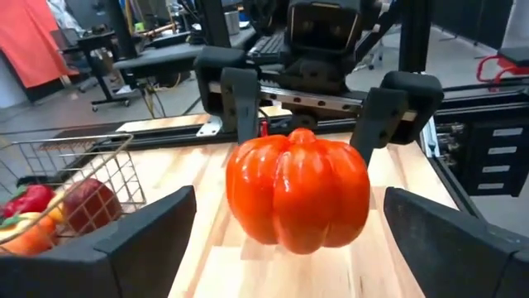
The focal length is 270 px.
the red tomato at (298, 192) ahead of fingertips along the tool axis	0.010 m
